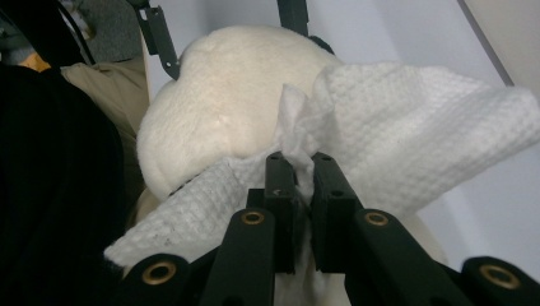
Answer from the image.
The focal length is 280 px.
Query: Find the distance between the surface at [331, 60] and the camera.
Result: 14.8 centimetres
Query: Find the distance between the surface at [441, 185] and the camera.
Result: 9.8 centimetres
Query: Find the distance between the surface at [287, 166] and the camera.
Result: 9.4 centimetres
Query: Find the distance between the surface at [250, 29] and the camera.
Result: 15.2 centimetres
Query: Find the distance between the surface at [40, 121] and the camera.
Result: 28.4 centimetres
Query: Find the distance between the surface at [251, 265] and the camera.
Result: 5.4 centimetres
